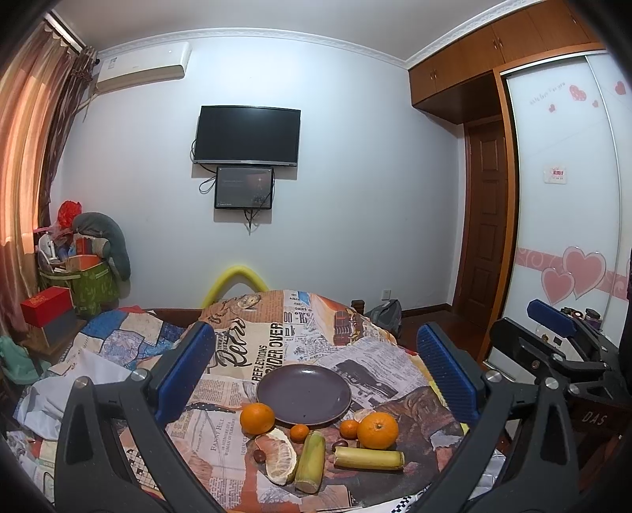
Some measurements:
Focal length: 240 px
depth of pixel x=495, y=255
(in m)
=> 1.777 meters or so.
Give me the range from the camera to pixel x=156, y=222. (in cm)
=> 145.9 centimeters or so.
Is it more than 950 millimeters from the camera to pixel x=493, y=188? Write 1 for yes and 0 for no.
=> 1
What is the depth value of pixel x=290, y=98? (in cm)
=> Looks like 157.9 centimeters.
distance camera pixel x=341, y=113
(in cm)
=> Its depth is about 170.8 centimeters.
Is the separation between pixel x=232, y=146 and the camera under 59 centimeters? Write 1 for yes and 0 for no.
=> 0
